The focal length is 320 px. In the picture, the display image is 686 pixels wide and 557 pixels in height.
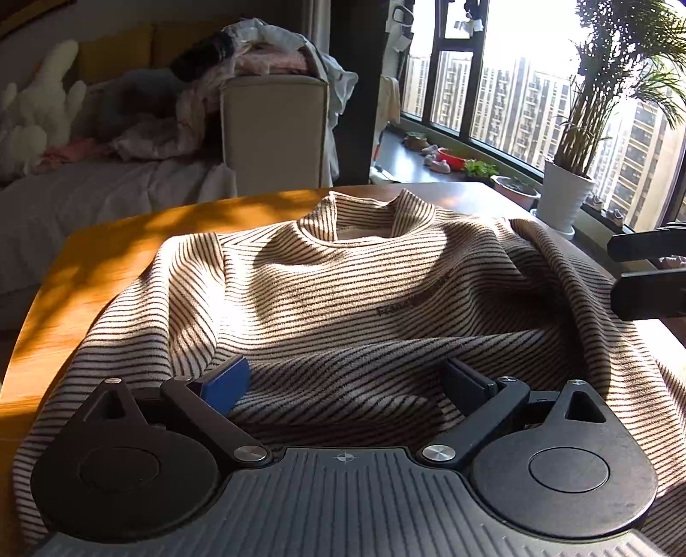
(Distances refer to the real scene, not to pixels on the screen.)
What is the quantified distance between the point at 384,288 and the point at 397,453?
0.464 feet

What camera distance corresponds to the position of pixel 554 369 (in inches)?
5.64

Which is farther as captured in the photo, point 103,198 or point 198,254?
point 103,198

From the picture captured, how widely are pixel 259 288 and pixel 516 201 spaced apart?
2.014 metres

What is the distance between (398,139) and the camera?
10.293 feet

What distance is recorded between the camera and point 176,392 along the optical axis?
0.085 meters

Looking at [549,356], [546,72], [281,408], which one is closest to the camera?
[281,408]

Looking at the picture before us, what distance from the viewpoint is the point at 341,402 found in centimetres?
12.3

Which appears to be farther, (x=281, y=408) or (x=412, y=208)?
(x=412, y=208)

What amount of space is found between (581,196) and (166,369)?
1918 millimetres

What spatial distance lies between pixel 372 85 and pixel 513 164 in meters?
1.471

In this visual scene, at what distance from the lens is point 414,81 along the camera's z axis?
308.5cm

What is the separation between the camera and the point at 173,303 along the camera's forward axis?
164 millimetres

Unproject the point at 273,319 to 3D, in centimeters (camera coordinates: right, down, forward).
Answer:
(-4.1, 2.2, 18.2)

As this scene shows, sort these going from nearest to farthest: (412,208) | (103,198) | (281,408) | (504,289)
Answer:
(281,408)
(504,289)
(412,208)
(103,198)

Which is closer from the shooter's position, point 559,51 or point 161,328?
point 161,328

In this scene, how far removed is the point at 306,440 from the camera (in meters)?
0.124

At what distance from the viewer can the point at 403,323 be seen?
18.4 cm

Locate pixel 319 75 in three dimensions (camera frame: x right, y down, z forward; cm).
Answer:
(-6.0, -51.3, 67.5)

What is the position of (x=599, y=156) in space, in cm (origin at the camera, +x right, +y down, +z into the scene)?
(156.9, -77.4, 137.7)

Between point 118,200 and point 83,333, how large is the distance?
583 mm

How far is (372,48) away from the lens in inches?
40.15

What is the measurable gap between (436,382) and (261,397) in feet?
0.256
